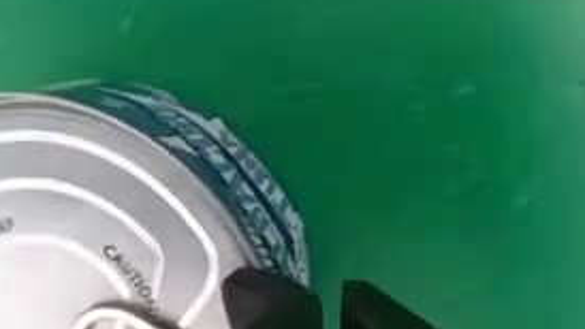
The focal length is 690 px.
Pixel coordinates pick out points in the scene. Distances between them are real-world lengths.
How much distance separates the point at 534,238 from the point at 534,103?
0.023 m

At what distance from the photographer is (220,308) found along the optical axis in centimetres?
11.1

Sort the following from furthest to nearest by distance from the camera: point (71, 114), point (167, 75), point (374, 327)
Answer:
1. point (167, 75)
2. point (71, 114)
3. point (374, 327)

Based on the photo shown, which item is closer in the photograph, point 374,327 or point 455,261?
point 374,327

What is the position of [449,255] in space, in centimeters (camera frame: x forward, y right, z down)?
(12.4, 2.8, 1.6)

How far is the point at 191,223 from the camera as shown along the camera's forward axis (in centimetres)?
11.0

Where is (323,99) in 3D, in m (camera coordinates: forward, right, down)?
(0.123, 0.005, -0.011)

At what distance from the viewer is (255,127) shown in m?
0.127

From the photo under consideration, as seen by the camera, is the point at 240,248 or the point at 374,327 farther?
the point at 240,248

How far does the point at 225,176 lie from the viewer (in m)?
0.116

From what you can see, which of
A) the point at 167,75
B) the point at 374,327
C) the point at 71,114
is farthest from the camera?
the point at 167,75

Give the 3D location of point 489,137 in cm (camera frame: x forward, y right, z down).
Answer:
(11.9, 3.3, -0.4)

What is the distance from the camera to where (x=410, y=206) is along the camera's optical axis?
124mm

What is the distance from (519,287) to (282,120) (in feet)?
0.168

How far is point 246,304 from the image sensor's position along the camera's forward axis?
0.346ft

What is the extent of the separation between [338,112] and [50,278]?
5.7 centimetres

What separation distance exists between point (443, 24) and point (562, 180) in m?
0.033

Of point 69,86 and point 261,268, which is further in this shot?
point 69,86

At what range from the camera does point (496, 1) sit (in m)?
0.114

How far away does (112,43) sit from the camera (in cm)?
12.9

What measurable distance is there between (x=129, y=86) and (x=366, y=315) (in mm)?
66

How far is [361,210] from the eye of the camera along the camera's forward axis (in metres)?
0.126

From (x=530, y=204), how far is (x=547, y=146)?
1.0cm
